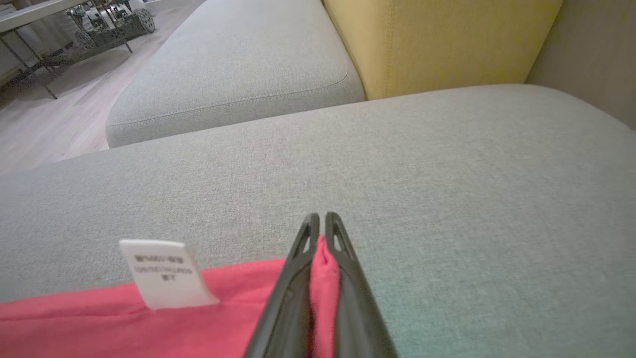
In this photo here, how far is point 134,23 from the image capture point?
2167 millimetres

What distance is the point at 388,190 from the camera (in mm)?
217

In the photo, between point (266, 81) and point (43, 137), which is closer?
point (266, 81)

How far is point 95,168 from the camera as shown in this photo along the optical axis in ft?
1.028

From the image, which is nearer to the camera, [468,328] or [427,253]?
[468,328]

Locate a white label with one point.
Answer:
[166,274]

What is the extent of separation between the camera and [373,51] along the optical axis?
1.452ft

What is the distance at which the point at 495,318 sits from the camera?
0.486ft

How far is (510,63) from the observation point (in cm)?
42.3

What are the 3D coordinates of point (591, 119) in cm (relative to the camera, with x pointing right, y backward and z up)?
(31.9, -27.0, 9.4)

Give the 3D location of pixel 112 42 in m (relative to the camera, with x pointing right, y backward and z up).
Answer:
(-1.806, -2.059, 1.378)

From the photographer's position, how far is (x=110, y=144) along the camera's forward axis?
19.65 inches

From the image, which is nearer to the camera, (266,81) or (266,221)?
(266,221)

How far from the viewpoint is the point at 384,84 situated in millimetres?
461

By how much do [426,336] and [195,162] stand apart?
27.5 cm

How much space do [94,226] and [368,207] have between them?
0.857 ft

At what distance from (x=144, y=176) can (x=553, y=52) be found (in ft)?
2.137

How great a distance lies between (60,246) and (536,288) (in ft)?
1.288
